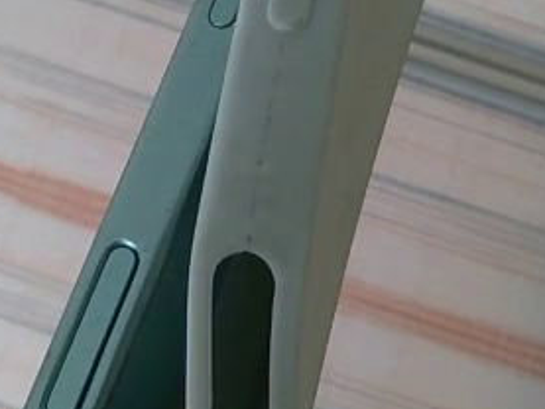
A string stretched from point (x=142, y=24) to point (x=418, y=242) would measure 33.8 centimeters.
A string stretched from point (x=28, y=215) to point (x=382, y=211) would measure 33.2 centimeters.
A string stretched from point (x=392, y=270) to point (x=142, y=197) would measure 65.7 centimeters.
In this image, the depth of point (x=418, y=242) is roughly 73.7 centimeters.
